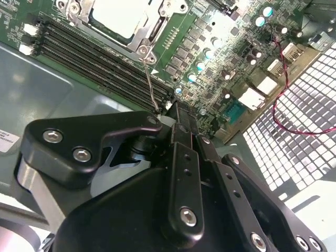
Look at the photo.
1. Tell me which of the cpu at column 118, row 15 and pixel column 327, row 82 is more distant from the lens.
the cpu at column 118, row 15
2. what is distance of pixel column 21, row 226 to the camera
approximately 25.0 centimetres
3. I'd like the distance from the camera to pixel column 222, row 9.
approximately 18.5 centimetres
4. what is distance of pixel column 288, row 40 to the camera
approximately 19.8 centimetres
